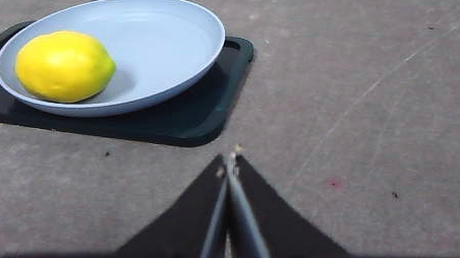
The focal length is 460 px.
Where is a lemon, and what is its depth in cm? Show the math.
Position in the image: (63, 66)
Endpoints: (65, 30), (65, 102)
Size in pixels = 102 - 30 = 72 px
Physical size ≈ 5.7 cm
Distance from the camera = focal length * physical size / size in pixels = 460 * 5.7 / 72 = 36.4 cm
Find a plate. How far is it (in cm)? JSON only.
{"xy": [163, 41], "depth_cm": 44.7}
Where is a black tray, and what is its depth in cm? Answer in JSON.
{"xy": [187, 120], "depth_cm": 35.1}
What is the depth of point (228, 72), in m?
0.408
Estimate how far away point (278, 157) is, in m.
0.320
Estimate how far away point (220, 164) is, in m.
0.120
